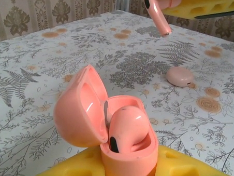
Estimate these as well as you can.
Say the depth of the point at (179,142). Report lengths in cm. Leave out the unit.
25.7
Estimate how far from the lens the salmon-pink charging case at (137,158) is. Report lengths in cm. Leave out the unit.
6.4
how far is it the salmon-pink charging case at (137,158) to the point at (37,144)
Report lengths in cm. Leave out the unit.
21.0
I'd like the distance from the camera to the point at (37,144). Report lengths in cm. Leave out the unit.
24.4
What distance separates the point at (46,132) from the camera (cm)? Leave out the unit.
25.8
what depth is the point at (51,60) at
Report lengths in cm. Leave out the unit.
41.0
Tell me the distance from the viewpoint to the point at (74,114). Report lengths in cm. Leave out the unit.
6.1
